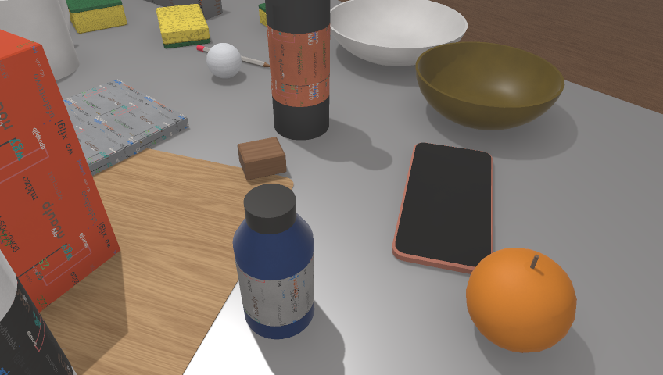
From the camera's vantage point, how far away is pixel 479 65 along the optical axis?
590 millimetres

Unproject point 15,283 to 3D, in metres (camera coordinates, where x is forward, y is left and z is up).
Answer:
(0.212, 0.138, -0.042)

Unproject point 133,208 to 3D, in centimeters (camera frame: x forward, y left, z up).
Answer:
(42.3, 17.2, -1.9)

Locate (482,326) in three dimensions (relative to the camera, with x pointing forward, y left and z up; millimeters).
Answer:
(305, -94, -87)

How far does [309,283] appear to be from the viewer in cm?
31.2

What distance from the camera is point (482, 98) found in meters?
0.57

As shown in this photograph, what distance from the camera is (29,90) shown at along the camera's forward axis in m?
0.28

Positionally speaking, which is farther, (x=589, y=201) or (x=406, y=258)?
(x=589, y=201)

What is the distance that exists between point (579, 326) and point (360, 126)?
0.29 metres

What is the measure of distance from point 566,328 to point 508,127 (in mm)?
256

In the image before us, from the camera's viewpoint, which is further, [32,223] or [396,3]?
[396,3]

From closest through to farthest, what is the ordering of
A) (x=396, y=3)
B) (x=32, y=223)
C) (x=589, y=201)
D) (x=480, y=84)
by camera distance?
1. (x=32, y=223)
2. (x=589, y=201)
3. (x=480, y=84)
4. (x=396, y=3)

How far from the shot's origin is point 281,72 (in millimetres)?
465

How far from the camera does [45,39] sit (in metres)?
0.58

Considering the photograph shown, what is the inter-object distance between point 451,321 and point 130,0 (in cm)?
77.2

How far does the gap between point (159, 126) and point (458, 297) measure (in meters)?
0.34

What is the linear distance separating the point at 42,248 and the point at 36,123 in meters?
0.09

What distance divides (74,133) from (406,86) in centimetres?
40.0

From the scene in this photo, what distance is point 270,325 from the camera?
316mm

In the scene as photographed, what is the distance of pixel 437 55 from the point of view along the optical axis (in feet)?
1.89

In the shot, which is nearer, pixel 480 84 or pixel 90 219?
pixel 90 219

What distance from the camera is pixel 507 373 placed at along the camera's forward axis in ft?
1.01

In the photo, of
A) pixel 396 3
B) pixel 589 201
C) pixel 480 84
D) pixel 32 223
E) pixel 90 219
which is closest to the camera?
pixel 32 223
